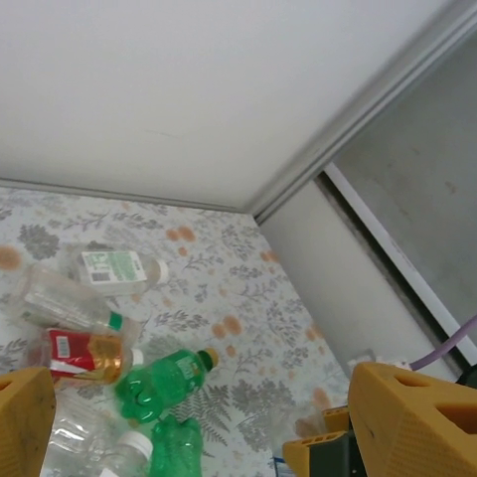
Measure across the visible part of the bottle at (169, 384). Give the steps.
Actual size ≈ 5.8 cm
Endpoints: (155, 362), (181, 402)
Size in pixels = sqrt((181 - 155)^2 + (402 - 362)^2) = 48 px
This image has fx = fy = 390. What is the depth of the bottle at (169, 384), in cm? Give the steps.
Depth = focal length * actual size / size in pixels = 390 * 5.8 / 48 = 47.1 cm
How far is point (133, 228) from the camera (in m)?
0.697
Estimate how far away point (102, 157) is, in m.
0.697
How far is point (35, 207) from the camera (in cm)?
59.2
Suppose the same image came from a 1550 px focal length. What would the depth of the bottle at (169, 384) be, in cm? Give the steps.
Depth = focal length * actual size / size in pixels = 1550 * 5.8 / 48 = 187.3 cm
